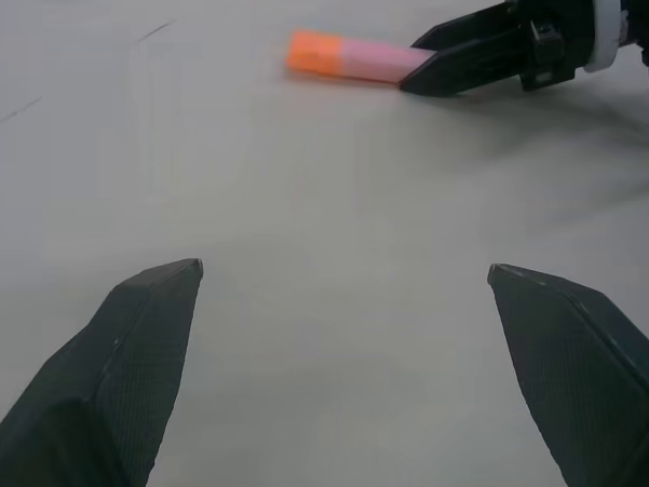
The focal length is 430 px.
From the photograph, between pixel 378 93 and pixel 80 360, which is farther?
pixel 378 93

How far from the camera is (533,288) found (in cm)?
8.4

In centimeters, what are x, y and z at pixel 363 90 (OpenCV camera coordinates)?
(2.5, -10.1, 28.1)

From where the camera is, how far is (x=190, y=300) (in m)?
0.10

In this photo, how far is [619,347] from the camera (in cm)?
6.3

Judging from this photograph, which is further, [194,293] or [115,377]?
[194,293]

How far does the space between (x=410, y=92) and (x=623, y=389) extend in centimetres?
25.0

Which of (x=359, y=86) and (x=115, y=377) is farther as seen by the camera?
(x=359, y=86)

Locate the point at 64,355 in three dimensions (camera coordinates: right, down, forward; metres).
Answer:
(-0.038, 0.016, 0.061)

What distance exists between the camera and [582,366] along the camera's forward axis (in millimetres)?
68

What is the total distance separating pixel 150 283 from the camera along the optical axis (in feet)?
0.25

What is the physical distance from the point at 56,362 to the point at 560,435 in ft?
0.27

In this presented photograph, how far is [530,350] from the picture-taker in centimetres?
8.4

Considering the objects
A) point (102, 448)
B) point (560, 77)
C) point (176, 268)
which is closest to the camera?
point (102, 448)

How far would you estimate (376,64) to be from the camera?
27.7 centimetres

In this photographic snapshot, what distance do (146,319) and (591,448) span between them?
0.242 feet

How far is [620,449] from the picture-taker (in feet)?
0.20

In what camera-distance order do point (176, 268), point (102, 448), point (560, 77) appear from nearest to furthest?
point (102, 448)
point (176, 268)
point (560, 77)

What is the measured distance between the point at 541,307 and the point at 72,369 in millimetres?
80

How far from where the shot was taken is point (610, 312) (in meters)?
0.07

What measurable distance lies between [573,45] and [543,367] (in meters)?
0.23

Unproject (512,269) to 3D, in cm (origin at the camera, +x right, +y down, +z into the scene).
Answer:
(4.3, 0.6, 9.7)
